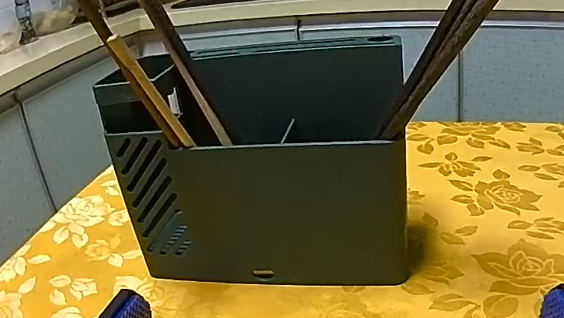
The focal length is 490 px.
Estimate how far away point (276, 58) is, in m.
0.320
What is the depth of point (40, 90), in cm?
83.4
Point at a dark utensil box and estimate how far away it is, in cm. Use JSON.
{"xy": [308, 199], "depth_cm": 31.5}
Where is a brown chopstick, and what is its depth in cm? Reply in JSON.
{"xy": [115, 46], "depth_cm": 24.9}
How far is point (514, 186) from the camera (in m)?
0.449
